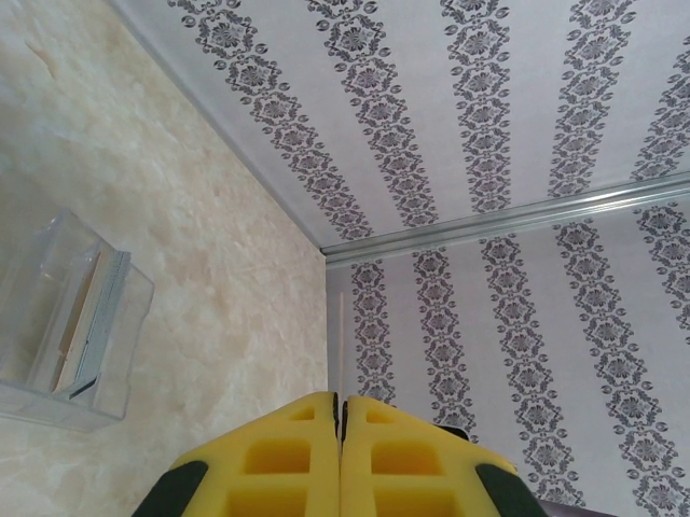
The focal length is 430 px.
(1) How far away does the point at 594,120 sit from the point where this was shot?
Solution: 616 mm.
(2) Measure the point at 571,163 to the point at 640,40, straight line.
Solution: 225 mm.
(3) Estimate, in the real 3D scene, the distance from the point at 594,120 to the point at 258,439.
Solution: 712 mm.
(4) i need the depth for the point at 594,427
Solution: 645 mm.
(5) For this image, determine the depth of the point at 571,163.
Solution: 703 mm.
